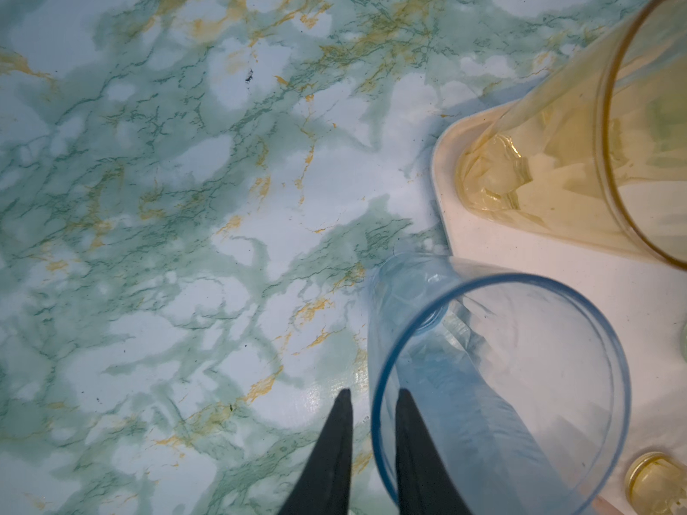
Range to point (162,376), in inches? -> Roughly 9.0 inches from the viewpoint.
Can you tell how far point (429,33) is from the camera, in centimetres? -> Approximately 20.0 centimetres.
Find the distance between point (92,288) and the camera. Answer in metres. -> Roughly 0.221 metres.
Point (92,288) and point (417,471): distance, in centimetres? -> Roughly 24.9 centimetres in a straight line.
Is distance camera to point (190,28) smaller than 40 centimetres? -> Yes
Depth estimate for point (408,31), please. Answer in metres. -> Approximately 0.199 metres.
